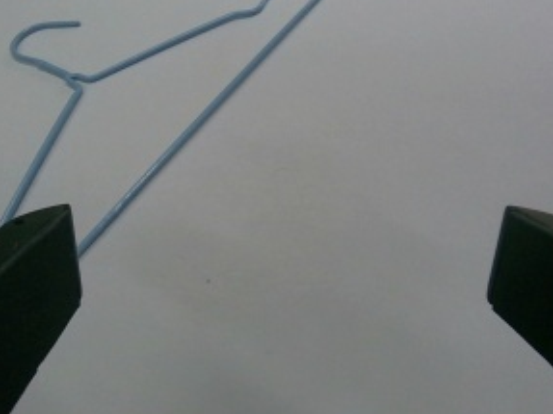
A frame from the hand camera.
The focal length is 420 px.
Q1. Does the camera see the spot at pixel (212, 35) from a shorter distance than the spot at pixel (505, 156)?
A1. no

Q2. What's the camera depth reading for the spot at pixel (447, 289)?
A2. 21.8 cm

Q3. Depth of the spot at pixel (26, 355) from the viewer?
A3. 6.7 cm

